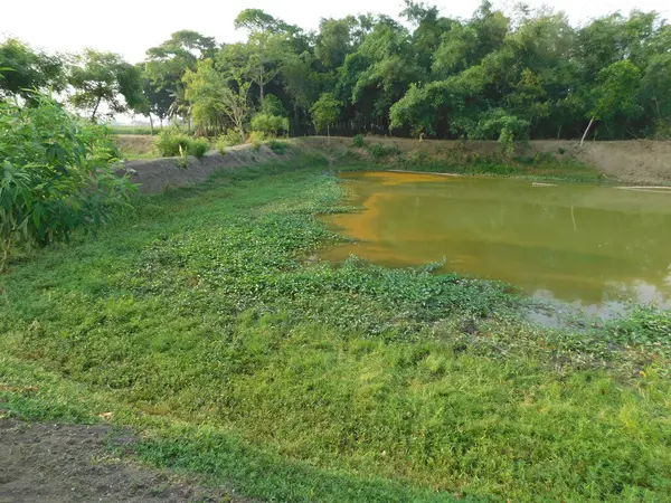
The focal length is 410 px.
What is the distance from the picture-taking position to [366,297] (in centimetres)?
711

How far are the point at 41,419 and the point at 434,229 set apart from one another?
10.6 m

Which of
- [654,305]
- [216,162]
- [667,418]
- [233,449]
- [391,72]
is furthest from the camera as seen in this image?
[391,72]

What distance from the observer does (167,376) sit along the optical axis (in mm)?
4891

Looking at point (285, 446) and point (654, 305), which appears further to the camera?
point (654, 305)

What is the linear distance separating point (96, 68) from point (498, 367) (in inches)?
909

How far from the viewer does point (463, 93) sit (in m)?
24.6

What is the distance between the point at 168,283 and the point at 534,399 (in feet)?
20.3

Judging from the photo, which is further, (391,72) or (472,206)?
(391,72)

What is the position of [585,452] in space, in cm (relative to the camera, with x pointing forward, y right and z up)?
(386, 237, -191)

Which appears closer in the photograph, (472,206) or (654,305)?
(654,305)

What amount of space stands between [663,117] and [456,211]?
63.4ft

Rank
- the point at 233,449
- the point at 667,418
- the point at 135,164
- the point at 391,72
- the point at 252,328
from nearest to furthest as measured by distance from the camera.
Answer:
1. the point at 233,449
2. the point at 667,418
3. the point at 252,328
4. the point at 135,164
5. the point at 391,72

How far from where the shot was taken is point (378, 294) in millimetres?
7242

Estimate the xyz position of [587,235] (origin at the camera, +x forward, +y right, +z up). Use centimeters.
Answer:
(1200, 744, 48)

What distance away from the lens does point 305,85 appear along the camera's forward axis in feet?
100

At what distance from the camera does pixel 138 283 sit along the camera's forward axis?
24.2 feet

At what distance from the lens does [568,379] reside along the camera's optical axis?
16.6 ft

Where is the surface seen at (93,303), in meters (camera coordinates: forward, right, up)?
(6.56, -3.91, -0.84)

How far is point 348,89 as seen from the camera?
30.2m

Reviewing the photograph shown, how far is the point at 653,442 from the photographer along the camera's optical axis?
3.98 metres

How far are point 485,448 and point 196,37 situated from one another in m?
42.7

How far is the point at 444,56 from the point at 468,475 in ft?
87.2
